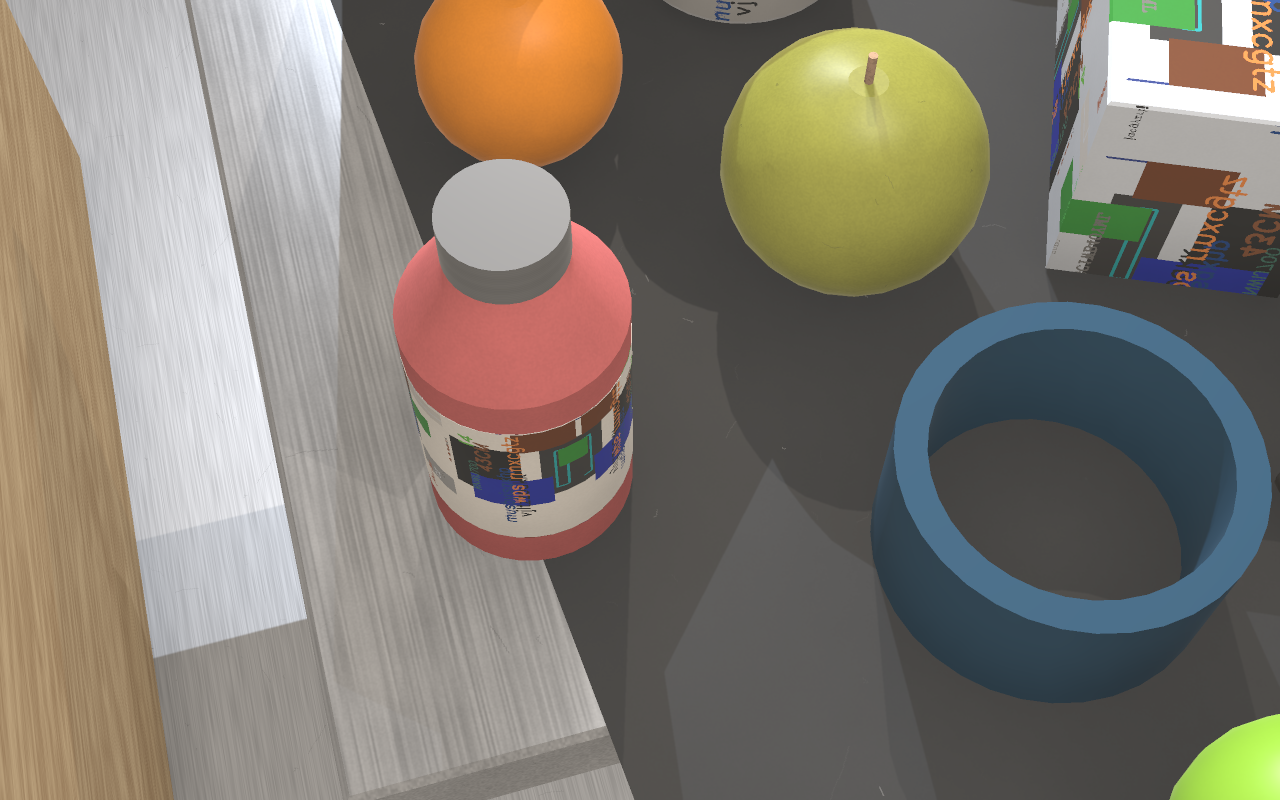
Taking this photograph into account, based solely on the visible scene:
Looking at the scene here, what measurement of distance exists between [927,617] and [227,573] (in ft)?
3.057

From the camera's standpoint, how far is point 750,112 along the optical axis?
1.481ft

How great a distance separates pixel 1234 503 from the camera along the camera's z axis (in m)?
0.403

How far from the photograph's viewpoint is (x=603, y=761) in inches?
17.44

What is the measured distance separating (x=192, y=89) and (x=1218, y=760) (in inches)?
51.33

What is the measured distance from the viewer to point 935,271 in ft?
1.622

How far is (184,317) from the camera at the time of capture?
1.380 metres

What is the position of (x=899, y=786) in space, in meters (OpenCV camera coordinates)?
(0.065, 0.098, 0.416)

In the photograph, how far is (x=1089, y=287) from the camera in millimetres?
492

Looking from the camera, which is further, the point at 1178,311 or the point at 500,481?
the point at 1178,311

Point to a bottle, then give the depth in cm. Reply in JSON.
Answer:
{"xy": [518, 364], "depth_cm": 37.0}

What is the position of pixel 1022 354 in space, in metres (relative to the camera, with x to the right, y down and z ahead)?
(0.101, -0.012, 0.437)

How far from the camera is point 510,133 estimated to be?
0.477 meters

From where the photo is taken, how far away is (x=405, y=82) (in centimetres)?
53.1

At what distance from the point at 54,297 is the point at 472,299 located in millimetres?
917

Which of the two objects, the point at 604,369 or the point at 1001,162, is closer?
the point at 604,369

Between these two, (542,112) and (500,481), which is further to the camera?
(542,112)

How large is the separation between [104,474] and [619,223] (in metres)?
0.821
